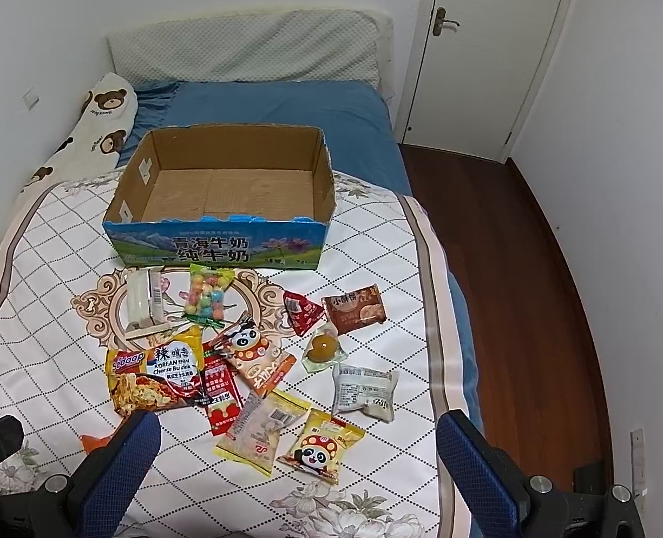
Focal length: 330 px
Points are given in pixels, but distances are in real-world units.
I'd like to know the distance between the point at (454, 358) and the point at (50, 451).

66.5 cm

For the point at (50, 451) and the point at (31, 194), whose distance to the camera is larger?

The point at (31, 194)

Which lies at the greater depth: the point at (266, 480) or the point at (362, 367)?

The point at (362, 367)

How far does the camera sit from the point at (93, 358)?

42.0 cm

Between the point at (369, 433) and the point at (454, 358), which is nearer the lens?

The point at (369, 433)

What is the distance between the point at (369, 433) and the point at (266, 480), measured point to point?

15.4 cm

